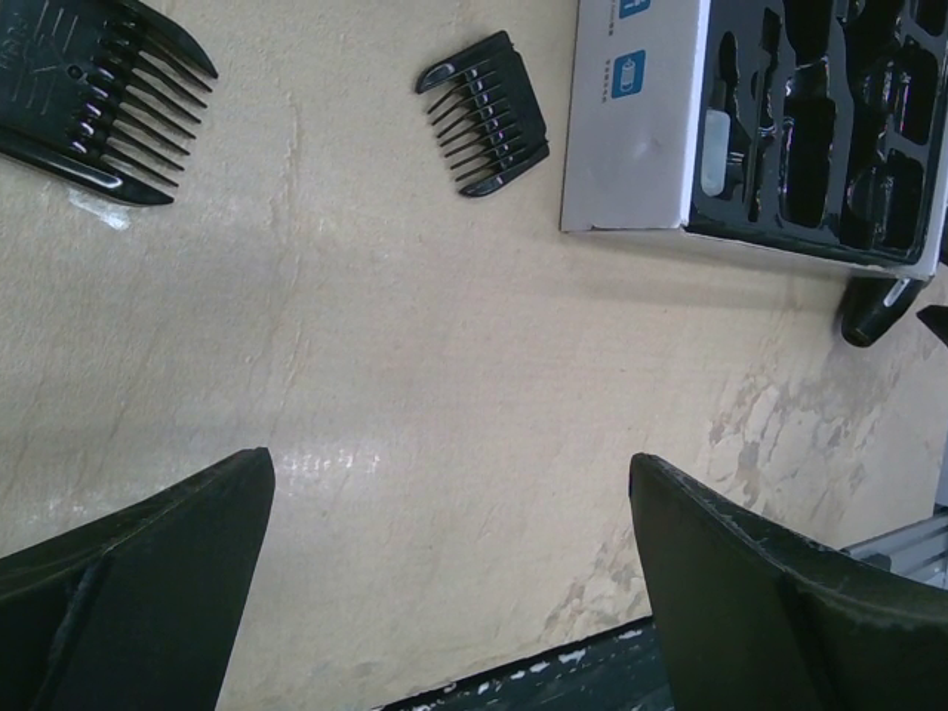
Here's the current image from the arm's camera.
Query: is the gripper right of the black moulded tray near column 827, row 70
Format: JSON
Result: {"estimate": false}
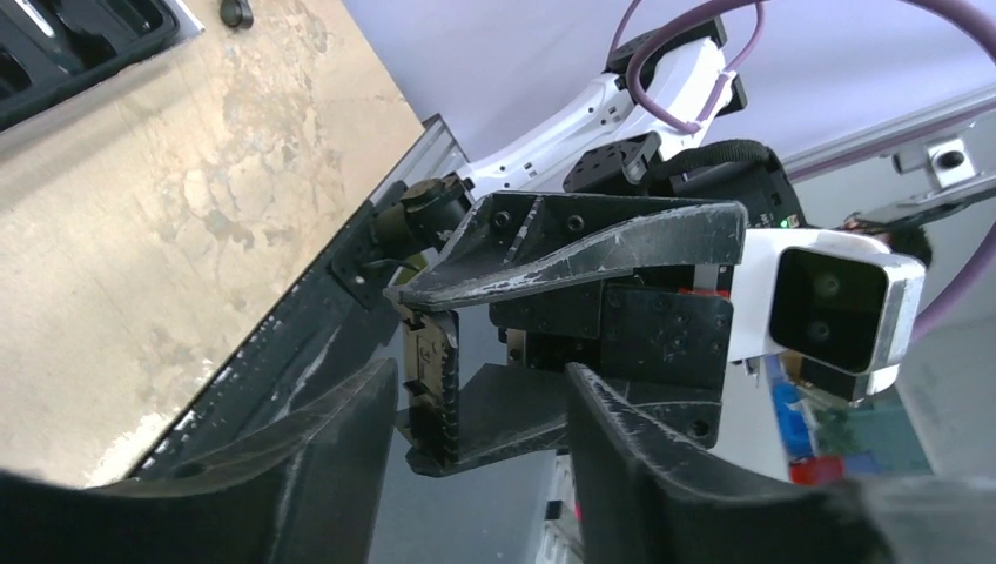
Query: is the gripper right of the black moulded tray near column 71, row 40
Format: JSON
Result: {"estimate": true}
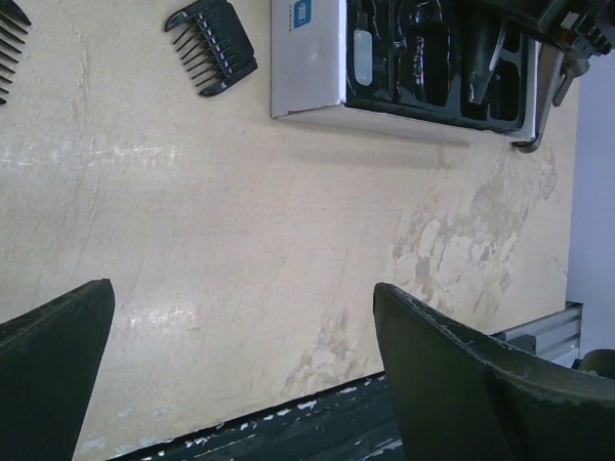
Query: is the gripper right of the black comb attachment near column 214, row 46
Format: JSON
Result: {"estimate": true}
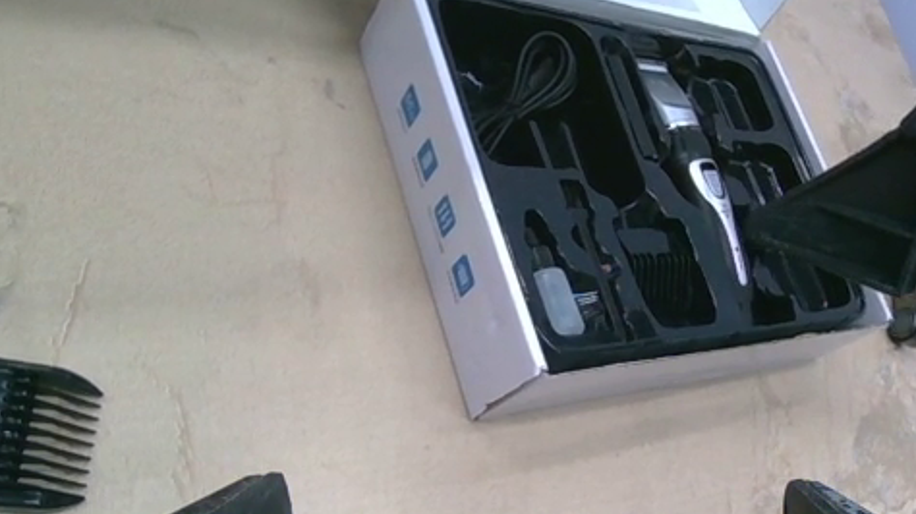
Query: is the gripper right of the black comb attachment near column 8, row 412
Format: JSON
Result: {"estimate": true}
